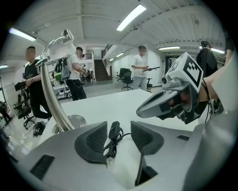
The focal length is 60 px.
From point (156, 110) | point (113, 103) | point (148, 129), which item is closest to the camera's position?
point (148, 129)

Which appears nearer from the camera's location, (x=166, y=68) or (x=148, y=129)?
(x=148, y=129)

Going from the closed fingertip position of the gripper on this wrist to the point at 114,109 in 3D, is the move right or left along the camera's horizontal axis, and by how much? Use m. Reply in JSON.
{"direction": "left", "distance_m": 0.034}

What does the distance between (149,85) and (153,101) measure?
2.641 meters

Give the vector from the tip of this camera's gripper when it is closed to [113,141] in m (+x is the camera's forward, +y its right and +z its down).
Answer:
(0.021, -0.026, 0.081)

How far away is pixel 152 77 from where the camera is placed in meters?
3.272

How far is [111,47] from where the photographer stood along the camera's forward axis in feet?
11.024

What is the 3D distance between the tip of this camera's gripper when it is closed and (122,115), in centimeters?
17.3

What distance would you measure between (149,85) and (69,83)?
2.829m

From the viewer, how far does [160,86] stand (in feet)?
12.990

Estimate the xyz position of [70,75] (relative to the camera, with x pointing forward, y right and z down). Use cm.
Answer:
(83.6, -93.8, -36.6)

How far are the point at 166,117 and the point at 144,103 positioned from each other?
9.3 centimetres

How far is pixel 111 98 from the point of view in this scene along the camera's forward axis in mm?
437

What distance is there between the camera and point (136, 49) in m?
3.041

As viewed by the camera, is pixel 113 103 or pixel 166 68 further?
pixel 166 68

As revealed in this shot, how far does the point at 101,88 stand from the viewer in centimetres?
328.2

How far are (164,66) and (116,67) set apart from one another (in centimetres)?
448.3

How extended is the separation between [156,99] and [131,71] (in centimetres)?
441.3

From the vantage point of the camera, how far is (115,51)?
12.457 feet

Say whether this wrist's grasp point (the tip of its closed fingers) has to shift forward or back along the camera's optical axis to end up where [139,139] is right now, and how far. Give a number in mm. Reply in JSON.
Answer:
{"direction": "back", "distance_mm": 41}

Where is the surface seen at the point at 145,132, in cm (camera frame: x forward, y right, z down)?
(6.1, 3.4, 5.0)

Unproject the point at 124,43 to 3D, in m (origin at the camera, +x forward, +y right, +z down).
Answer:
(2.623, 0.277, -2.991)

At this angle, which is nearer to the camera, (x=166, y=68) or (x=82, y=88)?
(x=82, y=88)

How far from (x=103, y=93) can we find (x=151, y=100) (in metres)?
2.584

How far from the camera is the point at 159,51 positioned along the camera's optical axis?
111.62 inches

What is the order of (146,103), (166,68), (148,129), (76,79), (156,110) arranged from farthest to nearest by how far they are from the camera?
(166,68), (76,79), (146,103), (156,110), (148,129)

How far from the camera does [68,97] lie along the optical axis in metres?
1.917
